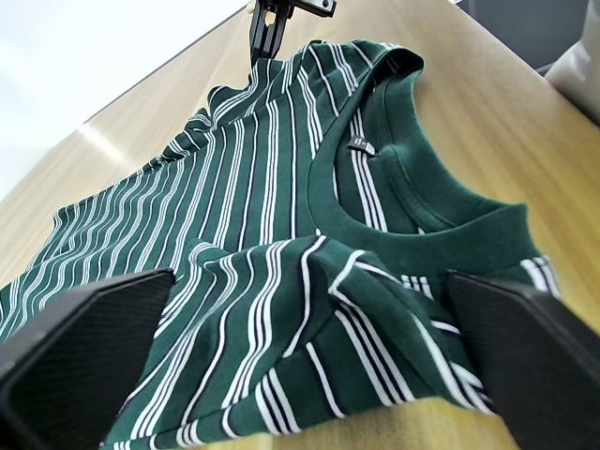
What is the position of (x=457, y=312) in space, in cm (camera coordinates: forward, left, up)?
(8.9, -4.8, -2.2)

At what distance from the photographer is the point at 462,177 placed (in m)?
0.127

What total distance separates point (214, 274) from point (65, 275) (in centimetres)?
18.4

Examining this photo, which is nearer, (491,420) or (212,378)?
(491,420)

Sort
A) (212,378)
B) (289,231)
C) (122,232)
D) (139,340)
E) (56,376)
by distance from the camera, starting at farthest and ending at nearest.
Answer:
(122,232), (289,231), (212,378), (139,340), (56,376)

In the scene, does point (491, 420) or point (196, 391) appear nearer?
point (491, 420)

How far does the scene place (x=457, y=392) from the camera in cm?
8.2

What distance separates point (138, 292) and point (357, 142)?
142mm

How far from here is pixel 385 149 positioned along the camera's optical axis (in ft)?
0.502

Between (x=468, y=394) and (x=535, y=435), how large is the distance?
0.026 m

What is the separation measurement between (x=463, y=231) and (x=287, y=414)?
0.090 metres

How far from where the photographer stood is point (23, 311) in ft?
0.776

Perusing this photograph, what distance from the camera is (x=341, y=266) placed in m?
0.101

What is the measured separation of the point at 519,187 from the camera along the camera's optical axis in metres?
0.112

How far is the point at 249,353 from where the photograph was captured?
0.109m

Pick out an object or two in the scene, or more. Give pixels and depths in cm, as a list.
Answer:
- bunched cloth (309, 309): 10.7 cm

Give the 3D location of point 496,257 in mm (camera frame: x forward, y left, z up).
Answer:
(97, -66, -5)

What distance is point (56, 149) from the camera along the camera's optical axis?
29.42 inches
